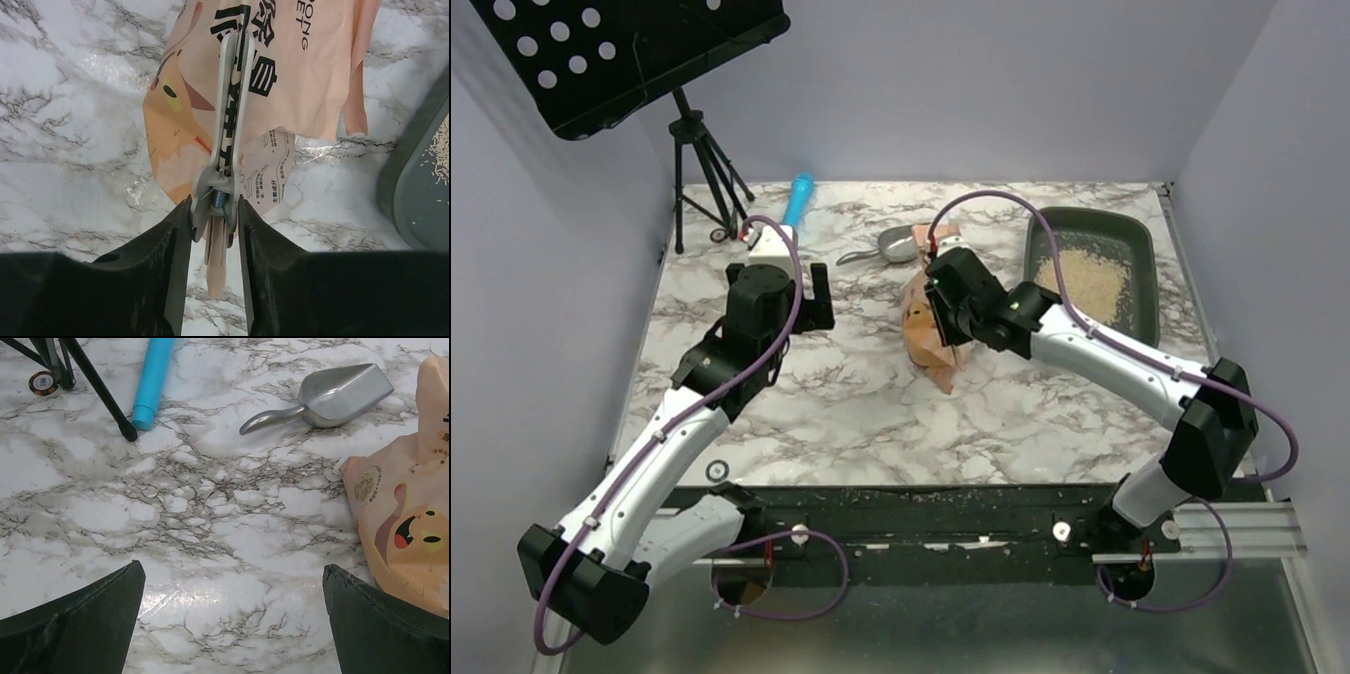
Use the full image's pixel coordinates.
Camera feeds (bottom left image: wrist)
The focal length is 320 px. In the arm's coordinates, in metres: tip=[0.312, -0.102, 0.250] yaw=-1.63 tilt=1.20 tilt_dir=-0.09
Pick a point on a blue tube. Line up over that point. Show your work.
Blue tube: at (152, 377)
Where the gripper would land: (223, 611)
Error right in the image ≈ -0.101 m
Error up in the image ≈ 0.301 m
Image right, in the arm's axes = (cos(yaw), sin(yaw)) = (cos(-1.63), sin(-1.63)) = (-0.059, -0.998)
Image up, in the arm's axes = (-sin(yaw), cos(yaw)) = (0.998, -0.059)
Move = error right × image right + error up × image up = -0.101 × (-0.059, -0.998) + 0.301 × (0.998, -0.059) = (0.306, 0.083) m
New position = tip + move = (0.312, -0.102) + (0.306, 0.083) = (0.618, -0.019) m
Length of the move = √(0.306² + 0.083²) = 0.317 m
Lined up before moving (within 0.02 m)? 0.317 ≥ 0.02, so no
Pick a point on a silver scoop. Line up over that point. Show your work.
Silver scoop: at (333, 397)
Where the gripper would land: (223, 611)
Error right in the image ≈ 0.149 m
Error up in the image ≈ 0.292 m
Image right, in the arm's axes = (cos(yaw), sin(yaw)) = (cos(-1.63), sin(-1.63)) = (-0.059, -0.998)
Image up, in the arm's axes = (-sin(yaw), cos(yaw)) = (0.998, -0.059)
Move = error right × image right + error up × image up = 0.149 × (-0.059, -0.998) + 0.292 × (0.998, -0.059) = (0.283, -0.166) m
New position = tip + move = (0.312, -0.102) + (0.283, -0.166) = (0.595, -0.268) m
Length of the move = √(0.283² + (-0.166)²) = 0.328 m
Lined up before moving (within 0.02 m)? 0.328 ≥ 0.02, so no
